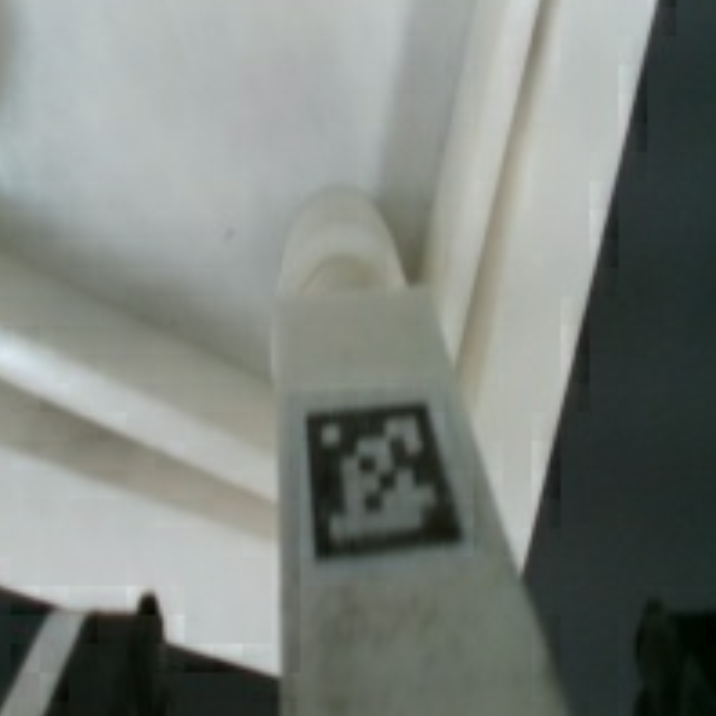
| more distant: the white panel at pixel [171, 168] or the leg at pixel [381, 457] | The white panel. |
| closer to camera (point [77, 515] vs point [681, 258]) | Point [77, 515]. |
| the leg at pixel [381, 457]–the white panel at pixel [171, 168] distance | 3 inches. |
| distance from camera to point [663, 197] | 6 inches. |
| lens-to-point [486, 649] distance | 3 inches. |
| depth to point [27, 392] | 5 inches. |
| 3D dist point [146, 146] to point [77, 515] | 2 inches. |
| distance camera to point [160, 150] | 6 inches. |
